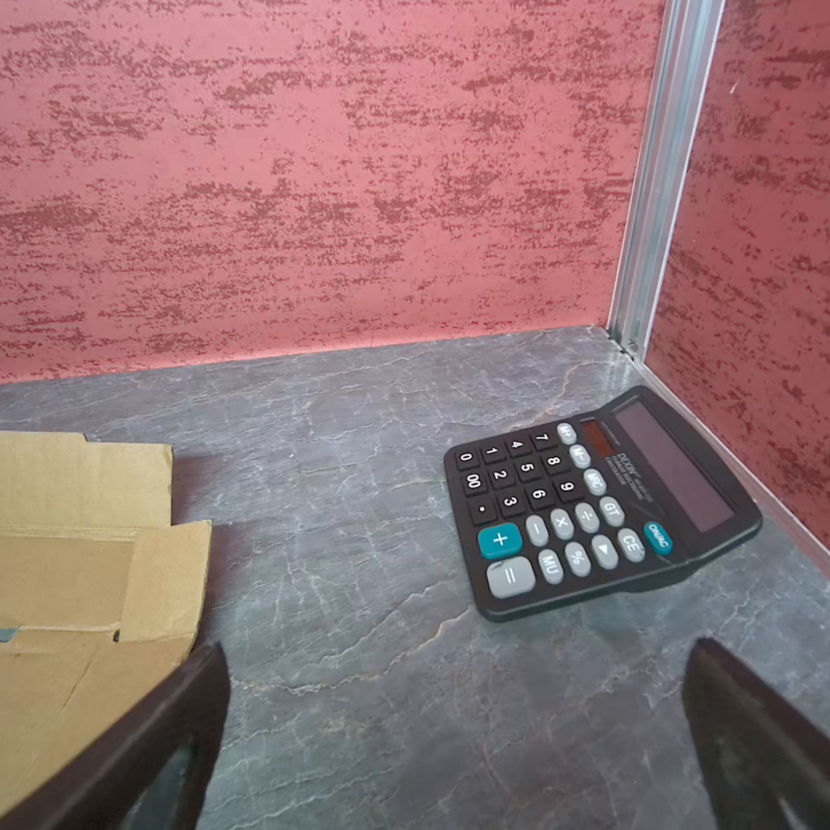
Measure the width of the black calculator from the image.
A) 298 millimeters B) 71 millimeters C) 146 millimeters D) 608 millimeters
C
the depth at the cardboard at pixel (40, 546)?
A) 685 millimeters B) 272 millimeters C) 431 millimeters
B
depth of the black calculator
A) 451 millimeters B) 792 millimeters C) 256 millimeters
C
